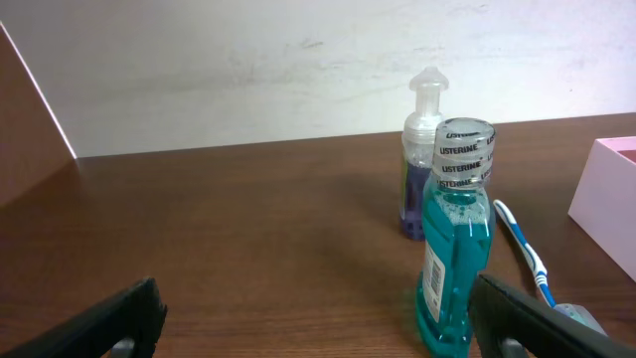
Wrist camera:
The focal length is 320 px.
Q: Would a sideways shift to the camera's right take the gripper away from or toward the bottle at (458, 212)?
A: Toward
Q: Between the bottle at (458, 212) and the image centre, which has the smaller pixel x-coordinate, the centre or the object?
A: The centre
